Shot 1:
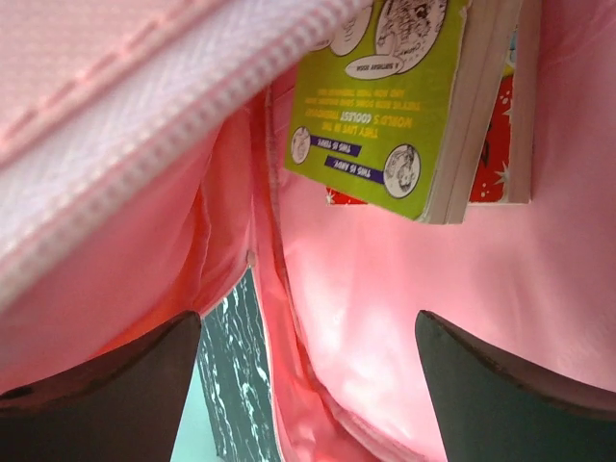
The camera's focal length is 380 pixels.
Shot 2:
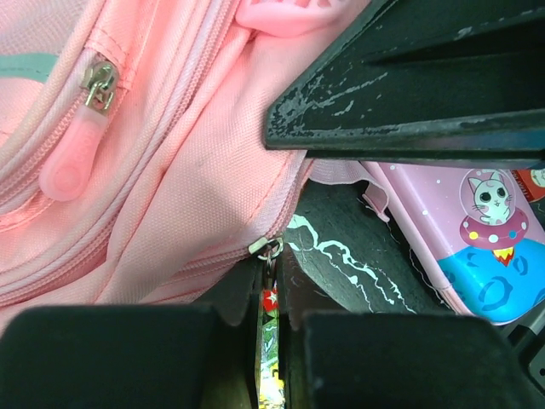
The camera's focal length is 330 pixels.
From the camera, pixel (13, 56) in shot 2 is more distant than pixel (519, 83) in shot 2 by 5.7 centimeters.
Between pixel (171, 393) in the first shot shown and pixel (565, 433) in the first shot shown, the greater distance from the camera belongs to pixel (171, 393) in the first shot shown.
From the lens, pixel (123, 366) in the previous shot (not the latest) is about 8.8 centimeters away.
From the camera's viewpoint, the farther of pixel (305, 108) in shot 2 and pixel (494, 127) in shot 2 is pixel (305, 108) in shot 2.
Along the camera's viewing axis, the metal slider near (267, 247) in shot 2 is 12.7 centimeters out.
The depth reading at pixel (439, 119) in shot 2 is 8.9 centimeters.
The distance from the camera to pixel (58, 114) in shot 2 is 11.8 centimeters.
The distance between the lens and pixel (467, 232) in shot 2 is 24.7 centimeters.
